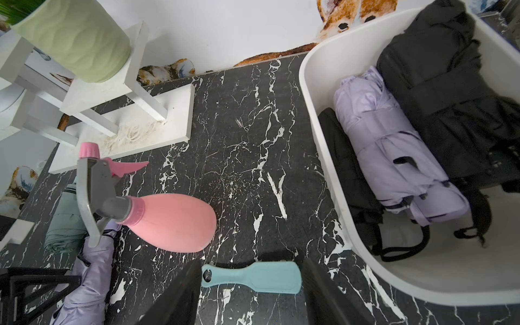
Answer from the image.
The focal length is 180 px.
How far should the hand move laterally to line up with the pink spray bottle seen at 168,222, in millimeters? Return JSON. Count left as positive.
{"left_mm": 110}
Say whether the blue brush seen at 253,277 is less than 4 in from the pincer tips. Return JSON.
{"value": false}
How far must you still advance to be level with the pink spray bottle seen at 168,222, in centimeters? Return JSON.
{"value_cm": 12}
